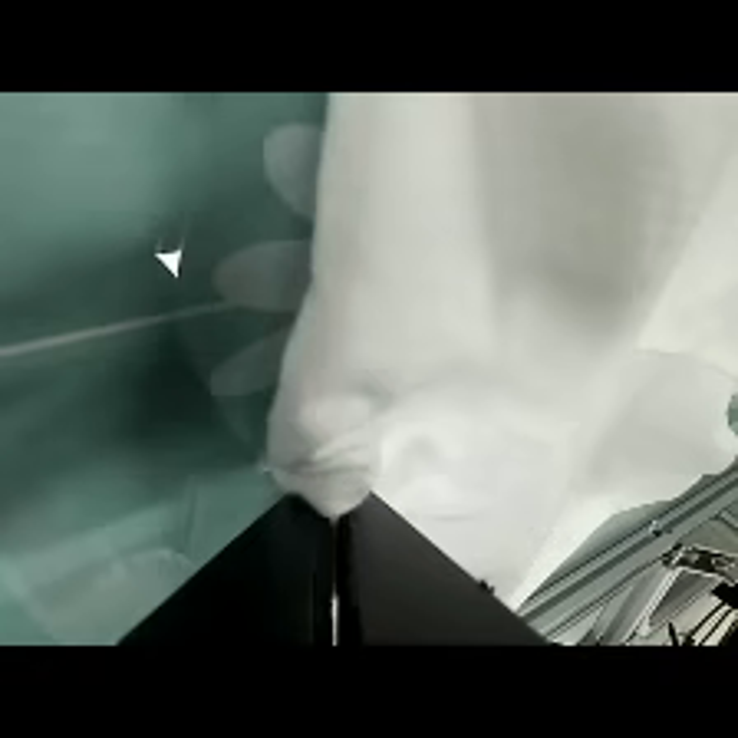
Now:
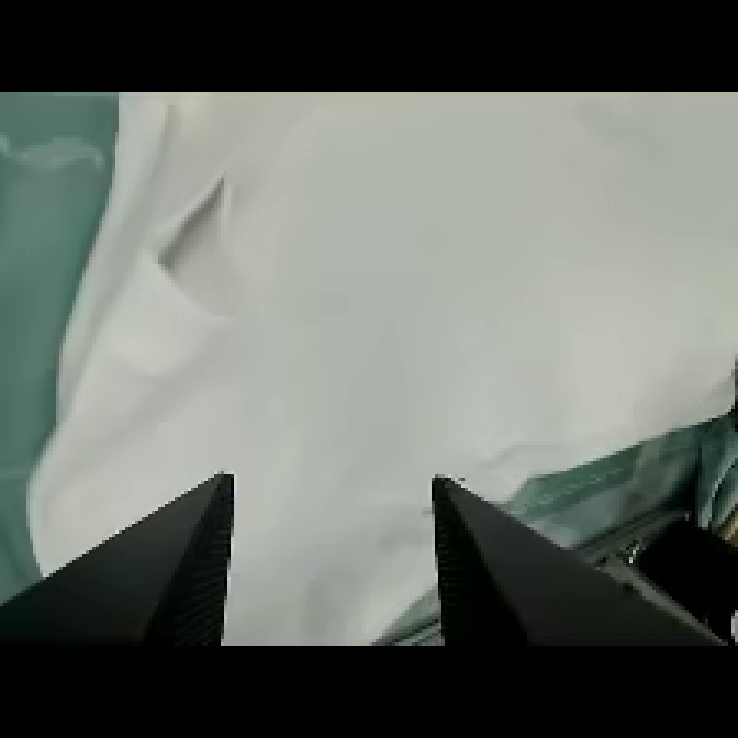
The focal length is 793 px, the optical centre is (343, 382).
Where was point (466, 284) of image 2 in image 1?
out of view
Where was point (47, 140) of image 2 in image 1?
out of view
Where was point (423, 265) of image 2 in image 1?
out of view
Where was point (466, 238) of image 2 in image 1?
out of view
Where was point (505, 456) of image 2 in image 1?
out of view
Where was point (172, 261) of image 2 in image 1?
out of view
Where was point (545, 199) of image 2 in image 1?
out of view
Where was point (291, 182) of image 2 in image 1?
out of view
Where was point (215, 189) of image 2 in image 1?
out of view
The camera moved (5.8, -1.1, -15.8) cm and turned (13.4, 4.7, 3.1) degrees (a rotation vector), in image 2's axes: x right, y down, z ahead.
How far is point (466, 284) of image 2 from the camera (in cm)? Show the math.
Match in image 1: out of view, so can't triangulate
Depth by eye ≈ 38.9 cm
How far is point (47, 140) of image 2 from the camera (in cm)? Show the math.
Match in image 1: out of view, so can't triangulate
Depth by eye ≈ 22.7 cm
